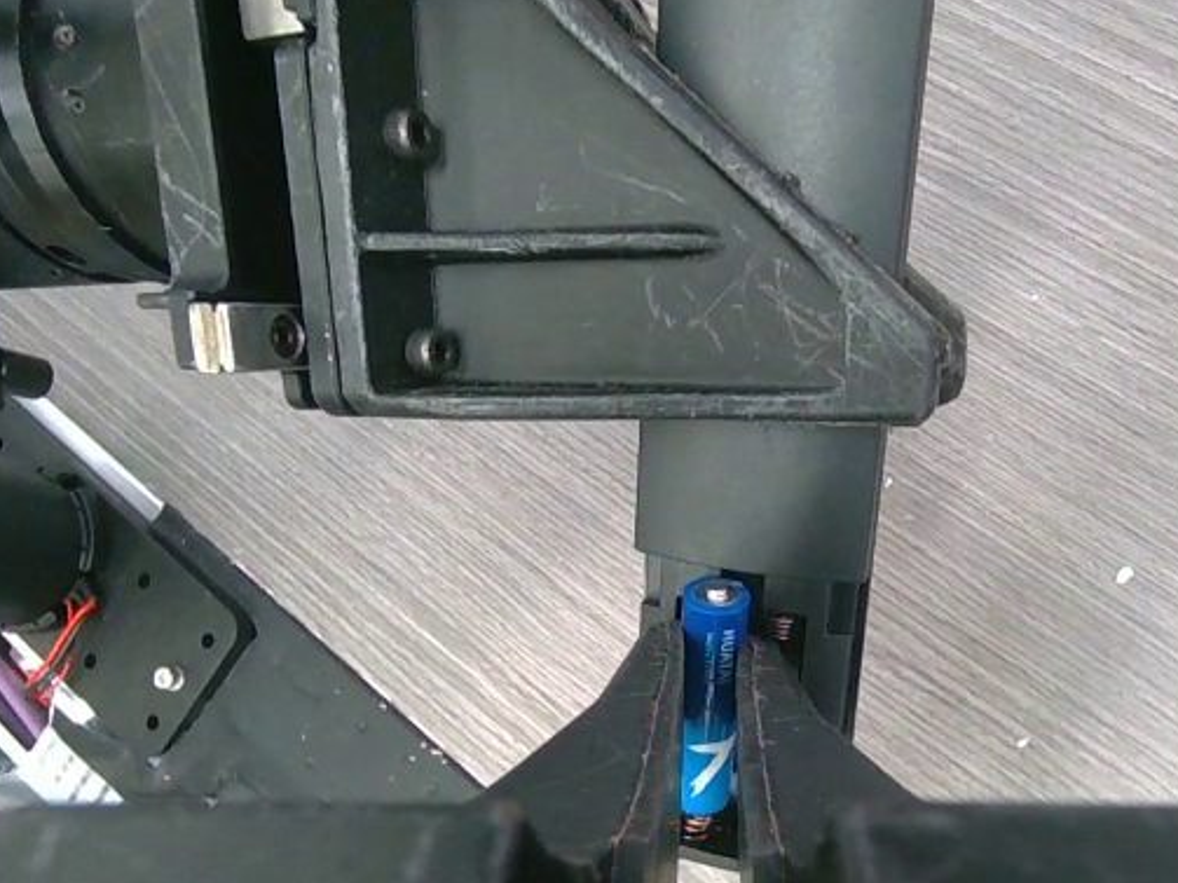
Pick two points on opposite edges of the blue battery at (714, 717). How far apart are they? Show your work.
True span ≈ 4.1 cm
Opposite edges: (713, 825), (717, 577)
Span in the image = √((717 - 713)² + (825 - 577)²) = 248 px
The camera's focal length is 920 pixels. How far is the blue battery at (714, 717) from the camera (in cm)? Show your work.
Depth = focal length × true span / span in the image = 920 × 4.1 / 248 = 15.2 cm
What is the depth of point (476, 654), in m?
0.337
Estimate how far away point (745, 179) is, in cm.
11.8
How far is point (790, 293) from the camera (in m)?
0.122
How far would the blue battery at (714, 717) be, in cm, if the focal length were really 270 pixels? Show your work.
Depth = focal length × true span / span in the image = 270 × 4.1 / 248 = 4.5 cm
